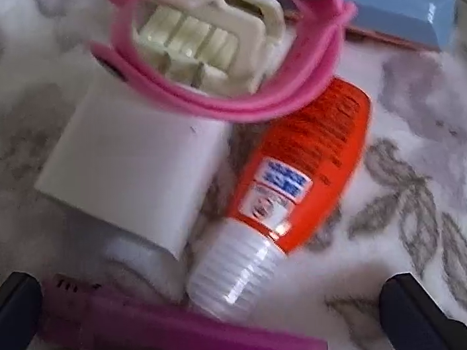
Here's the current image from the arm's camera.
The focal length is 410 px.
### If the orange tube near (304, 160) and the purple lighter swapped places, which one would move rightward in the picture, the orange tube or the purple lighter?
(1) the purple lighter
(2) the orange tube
(1) the purple lighter

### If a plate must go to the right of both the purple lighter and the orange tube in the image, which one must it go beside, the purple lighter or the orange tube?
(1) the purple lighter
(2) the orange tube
(2) the orange tube

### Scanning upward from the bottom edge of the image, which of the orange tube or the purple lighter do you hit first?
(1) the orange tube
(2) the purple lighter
(2) the purple lighter

